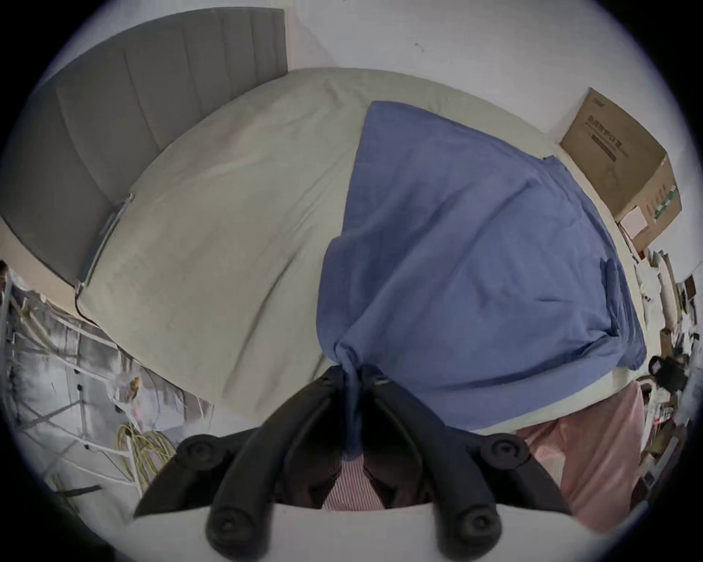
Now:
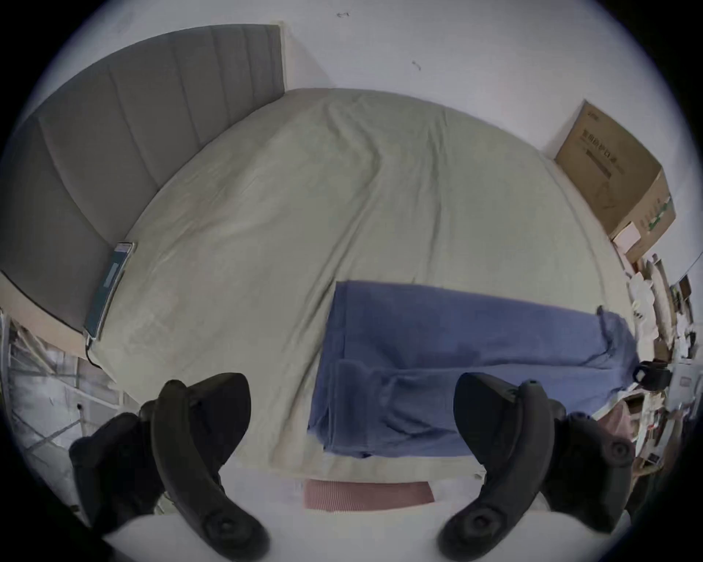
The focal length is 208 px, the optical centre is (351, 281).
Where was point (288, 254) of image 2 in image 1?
[274, 182]
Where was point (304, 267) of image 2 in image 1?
[289, 191]
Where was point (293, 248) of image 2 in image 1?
[280, 177]
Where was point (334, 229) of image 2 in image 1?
[322, 163]
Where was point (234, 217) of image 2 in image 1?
[228, 160]
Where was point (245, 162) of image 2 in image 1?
[244, 121]
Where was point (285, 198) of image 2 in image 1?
[278, 143]
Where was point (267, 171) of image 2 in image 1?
[264, 125]
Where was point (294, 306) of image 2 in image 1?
[273, 223]
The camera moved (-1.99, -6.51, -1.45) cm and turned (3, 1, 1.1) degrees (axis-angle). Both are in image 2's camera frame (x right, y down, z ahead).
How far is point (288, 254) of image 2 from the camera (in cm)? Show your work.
In image 1: (274, 182)
Lens distortion: too large to triangulate
Estimated depth ≈ 21.5 cm
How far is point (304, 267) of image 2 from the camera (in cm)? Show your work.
In image 1: (289, 191)
Lens distortion: too large to triangulate
Estimated depth ≈ 20.9 cm
